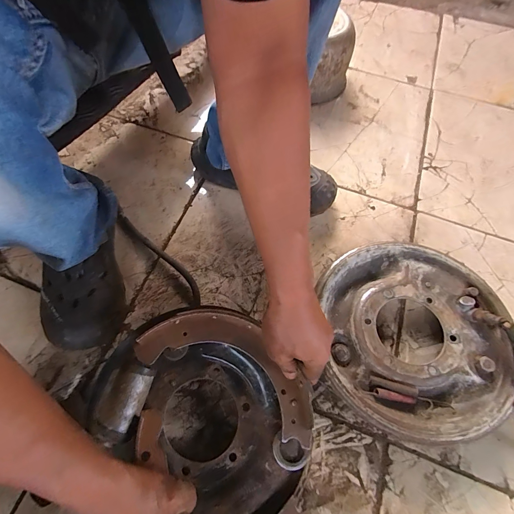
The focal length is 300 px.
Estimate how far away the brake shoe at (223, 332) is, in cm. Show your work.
Opposite edges: (140, 334), (312, 428)
Real span parallel to the image plane: about 23.6 cm
Span in the image = sqrt((312 - 140)^2 + (428 - 334)^2) = 196 px
Depth = focal length * real span / span in the image = 300 * 23.6 / 196 = 36.1 cm
